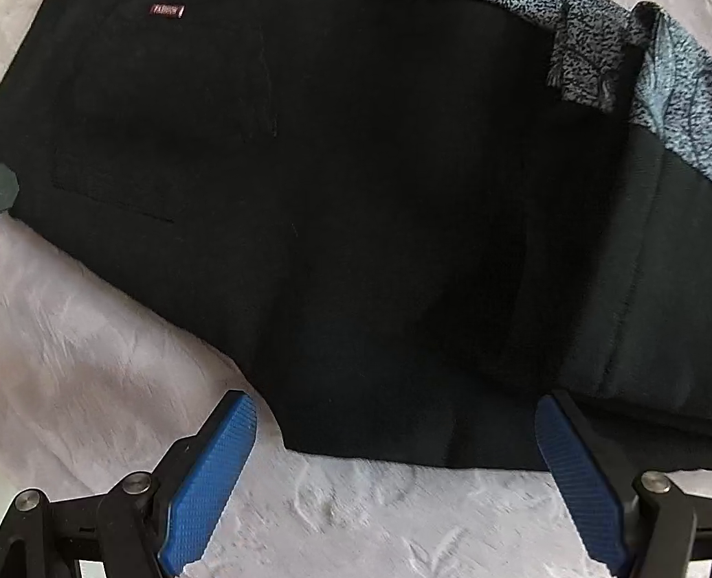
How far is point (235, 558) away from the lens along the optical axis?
0.162 meters

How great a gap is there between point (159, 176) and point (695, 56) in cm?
22.3

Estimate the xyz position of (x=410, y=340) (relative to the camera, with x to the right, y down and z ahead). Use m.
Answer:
(0.019, 0.018, 0.144)

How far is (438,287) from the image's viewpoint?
143 millimetres

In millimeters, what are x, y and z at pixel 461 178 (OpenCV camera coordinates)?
(37, -39, 142)

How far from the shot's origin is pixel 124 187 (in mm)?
173

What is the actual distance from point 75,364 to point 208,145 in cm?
13.4

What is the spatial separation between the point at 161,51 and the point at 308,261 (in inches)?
5.25

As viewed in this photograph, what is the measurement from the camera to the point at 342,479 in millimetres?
159

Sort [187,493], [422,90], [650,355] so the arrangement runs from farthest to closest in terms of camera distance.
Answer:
[422,90] → [650,355] → [187,493]

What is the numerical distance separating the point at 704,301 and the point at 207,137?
7.92 inches

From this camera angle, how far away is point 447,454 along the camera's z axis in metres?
0.140

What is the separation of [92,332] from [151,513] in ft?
0.496

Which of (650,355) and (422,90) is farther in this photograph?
(422,90)

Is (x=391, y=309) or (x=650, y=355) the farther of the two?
(x=391, y=309)

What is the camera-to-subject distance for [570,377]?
0.357 feet

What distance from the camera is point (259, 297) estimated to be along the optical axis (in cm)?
15.9

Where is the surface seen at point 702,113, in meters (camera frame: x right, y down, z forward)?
(0.122, -0.064, 0.103)

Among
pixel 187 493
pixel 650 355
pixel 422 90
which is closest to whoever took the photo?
pixel 187 493

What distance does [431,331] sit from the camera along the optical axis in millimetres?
143

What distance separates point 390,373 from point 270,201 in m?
0.079

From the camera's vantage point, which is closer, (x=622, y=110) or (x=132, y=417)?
(x=622, y=110)

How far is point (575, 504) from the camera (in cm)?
7.9
